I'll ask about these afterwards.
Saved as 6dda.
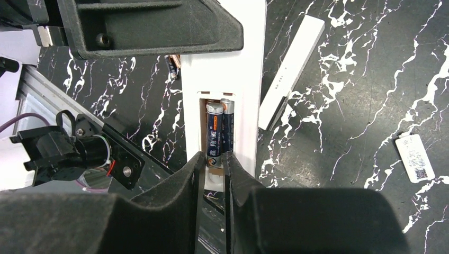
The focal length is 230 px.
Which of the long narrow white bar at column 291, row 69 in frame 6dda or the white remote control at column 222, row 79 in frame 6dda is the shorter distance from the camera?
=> white remote control
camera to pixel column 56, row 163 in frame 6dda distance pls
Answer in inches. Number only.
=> 13.5
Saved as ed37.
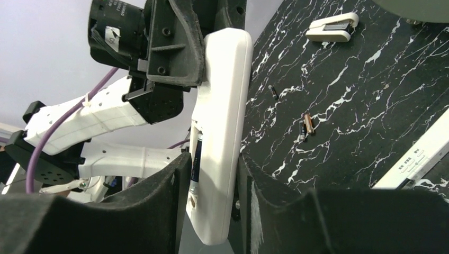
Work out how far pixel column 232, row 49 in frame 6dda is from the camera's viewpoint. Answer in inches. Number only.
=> 4.6
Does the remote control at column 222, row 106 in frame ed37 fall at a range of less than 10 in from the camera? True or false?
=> True
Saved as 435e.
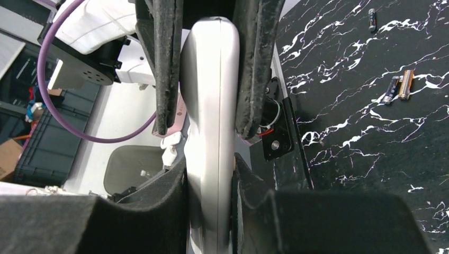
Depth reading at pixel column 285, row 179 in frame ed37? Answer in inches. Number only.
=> 18.1
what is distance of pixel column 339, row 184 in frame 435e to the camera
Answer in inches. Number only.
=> 13.9
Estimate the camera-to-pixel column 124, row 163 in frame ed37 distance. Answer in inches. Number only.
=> 17.0
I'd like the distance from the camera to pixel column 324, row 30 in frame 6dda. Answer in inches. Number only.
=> 11.7
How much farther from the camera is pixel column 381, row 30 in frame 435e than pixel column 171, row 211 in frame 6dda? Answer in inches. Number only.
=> 12.7
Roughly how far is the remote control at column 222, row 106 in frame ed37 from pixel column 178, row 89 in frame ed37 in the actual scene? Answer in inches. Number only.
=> 7.3
